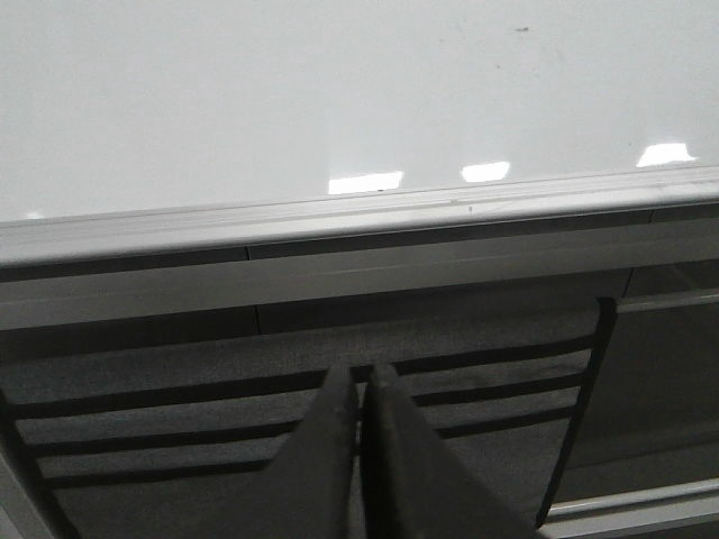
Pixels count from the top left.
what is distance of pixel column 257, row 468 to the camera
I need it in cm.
41.8

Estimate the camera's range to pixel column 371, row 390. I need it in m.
0.100

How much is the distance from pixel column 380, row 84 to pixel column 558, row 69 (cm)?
9.1

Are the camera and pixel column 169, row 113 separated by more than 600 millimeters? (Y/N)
N

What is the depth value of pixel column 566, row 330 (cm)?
38.6

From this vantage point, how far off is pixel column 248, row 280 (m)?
0.293

